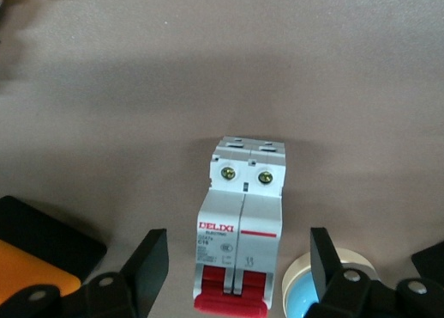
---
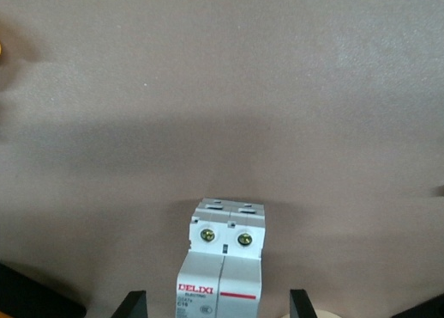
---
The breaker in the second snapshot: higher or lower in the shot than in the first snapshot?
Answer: lower
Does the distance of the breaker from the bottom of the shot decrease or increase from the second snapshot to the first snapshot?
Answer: increase
